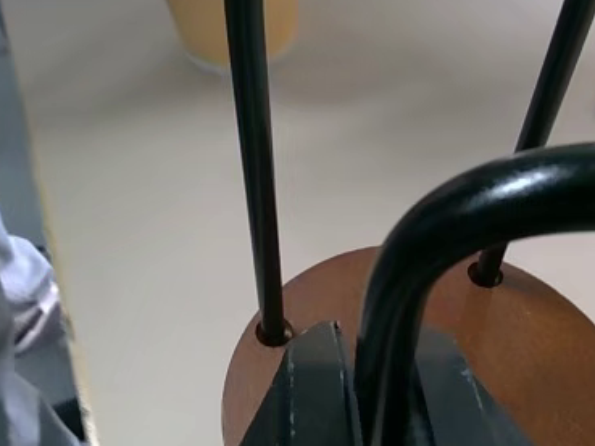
Need the closer of the spot at pixel (421, 285) and the spot at pixel (334, 136) to the camera. Measured from the camera, the closer of the spot at pixel (421, 285) and the spot at pixel (334, 136) is the spot at pixel (421, 285).
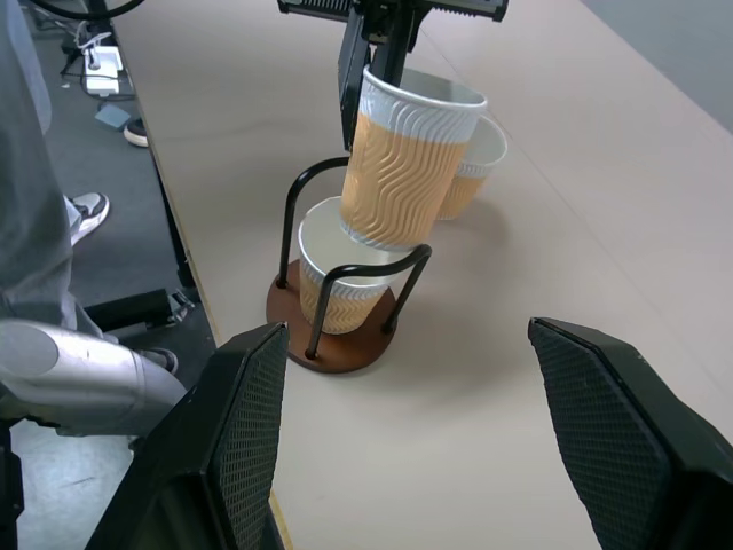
Need the closer of the spot at pixel (163, 108) and the spot at pixel (187, 212) to the camera. Measured from the camera, the closer of the spot at pixel (163, 108) and the spot at pixel (187, 212) is the spot at pixel (187, 212).
